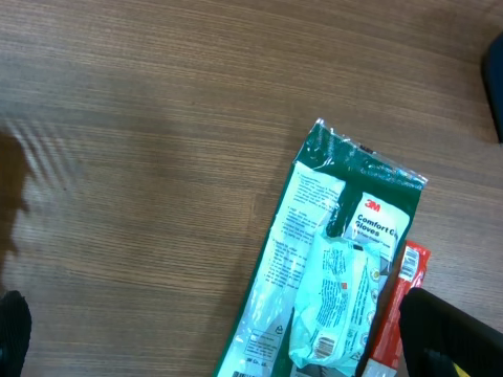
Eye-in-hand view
Determine whether the green package seen at 351,192 is positioned to the right of the gripper in the frame. Write 1 for yes and 0 for no.
1
Determine whether the white-and-red packet is positioned to the right of the gripper in the frame. Write 1 for yes and 0 for no.
1
What's the z-distance of the green package seen at 351,192 from the camera? [centimetres]
around 32.5 cm
Checking: how far is the white-and-red packet from my camera right now? [centimetres]
around 33.9 cm
